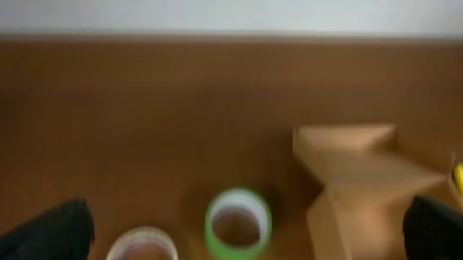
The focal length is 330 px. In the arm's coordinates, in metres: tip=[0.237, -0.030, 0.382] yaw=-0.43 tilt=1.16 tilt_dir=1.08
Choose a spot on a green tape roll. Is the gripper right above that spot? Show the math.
Green tape roll: pixel (238, 201)
Going straight down, the gripper lands: below the picture
Error right in the picture ≈ 0.036 m
Error up in the picture ≈ 0.157 m
Picture right, in the arm's axes = (cos(yaw), sin(yaw)) = (cos(-0.43), sin(-0.43)) = (0.909, -0.417)
Picture up, in the arm's axes = (-sin(yaw), cos(yaw)) = (0.417, 0.909)
Move = error right × picture right + error up × picture up = 0.036 × (0.909, -0.417) + 0.157 × (0.417, 0.909) = (0.098, 0.128) m
Goal = tip + move = (0.237, -0.030) + (0.098, 0.128) = (0.335, 0.098) m
Length of the move = √(0.098² + 0.128²) = 0.161 m
Lined up (within 0.02 m)? 0.161 ≥ 0.02, so no
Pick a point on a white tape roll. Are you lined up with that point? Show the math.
White tape roll: pixel (144, 236)
Going straight down, the gripper lands: below the picture
Error right in the picture ≈ -0.088 m
Error up in the picture ≈ 0.103 m
Picture right, in the arm's axes = (cos(yaw), sin(yaw)) = (cos(-0.43), sin(-0.43)) = (0.909, -0.417)
Picture up, in the arm's axes = (-sin(yaw), cos(yaw)) = (0.417, 0.909)
Move = error right × picture right + error up × picture up = -0.088 × (0.909, -0.417) + 0.103 × (0.417, 0.909) = (-0.037, 0.130) m
Goal = tip + move = (0.237, -0.030) + (-0.037, 0.130) = (0.200, 0.100) m
Length of the move = √((-0.037)² + 0.130²) = 0.135 m
Lined up (within 0.02 m)? 0.135 ≥ 0.02, so no
